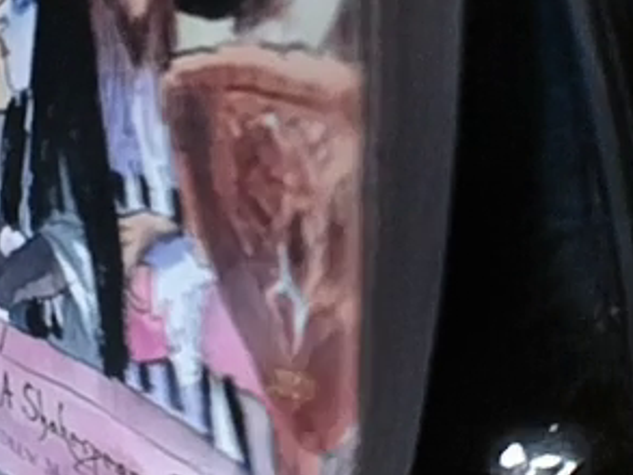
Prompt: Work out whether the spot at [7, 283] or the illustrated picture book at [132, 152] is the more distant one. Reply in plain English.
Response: That would be the spot at [7, 283].

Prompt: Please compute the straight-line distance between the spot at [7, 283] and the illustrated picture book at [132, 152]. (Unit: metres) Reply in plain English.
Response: Around 0.048 m.

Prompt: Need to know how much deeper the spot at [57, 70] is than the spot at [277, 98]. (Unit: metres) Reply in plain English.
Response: Depth difference is 0.027 m.

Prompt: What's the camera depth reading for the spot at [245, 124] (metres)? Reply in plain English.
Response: That's 0.078 m.

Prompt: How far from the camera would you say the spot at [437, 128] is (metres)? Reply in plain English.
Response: About 0.069 m from the camera.

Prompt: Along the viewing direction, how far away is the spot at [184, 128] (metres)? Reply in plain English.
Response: It's about 0.085 m away.

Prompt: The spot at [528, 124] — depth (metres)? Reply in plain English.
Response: It's about 0.083 m away.

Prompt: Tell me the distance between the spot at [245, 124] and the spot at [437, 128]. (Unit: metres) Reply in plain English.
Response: I get 0.021 m.

